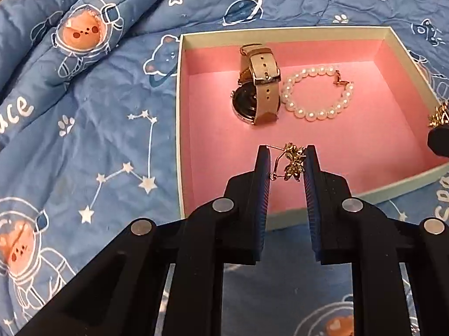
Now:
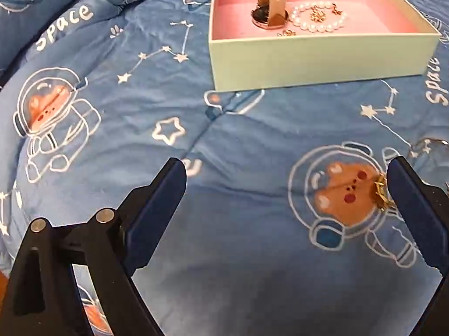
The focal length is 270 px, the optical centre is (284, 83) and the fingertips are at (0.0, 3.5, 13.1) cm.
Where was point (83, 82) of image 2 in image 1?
[43, 218]
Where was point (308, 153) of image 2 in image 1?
[307, 316]
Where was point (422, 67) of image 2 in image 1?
[436, 180]
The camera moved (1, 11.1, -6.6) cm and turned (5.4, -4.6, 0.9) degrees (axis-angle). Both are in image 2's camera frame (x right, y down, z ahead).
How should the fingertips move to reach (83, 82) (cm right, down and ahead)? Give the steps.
In image 1: (43, 218)
Lens distortion: too large to triangulate
Depth by eye ≈ 18.4 cm
Right of the camera ≈ -17.2 cm
Down from the camera ≈ -0.1 cm
From the fingertips = (right, down, depth) - fingertips = (-17.2, -0.1, 18.4) - (0.0, 3.5, 13.1) = (-17.2, -3.6, 5.3) cm
Between the fingers? no
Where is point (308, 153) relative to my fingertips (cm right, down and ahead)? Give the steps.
In image 1: (307, 316)
Lens distortion: too large to triangulate
Depth by eye ≈ 17.3 cm
Right of the camera = (x - centre x) × depth / focal length = (308 - 284) × 17.3 / 270 = 1.5 cm
Down from the camera = (y - centre y) × depth / focal length = (153 - 83) × 17.3 / 270 = 4.5 cm
From the fingertips = (right, down, depth) - fingertips = (1.5, 4.5, 17.3) - (0.0, 3.5, 13.1) = (1.5, 1.0, 4.2) cm
Between the fingers? no
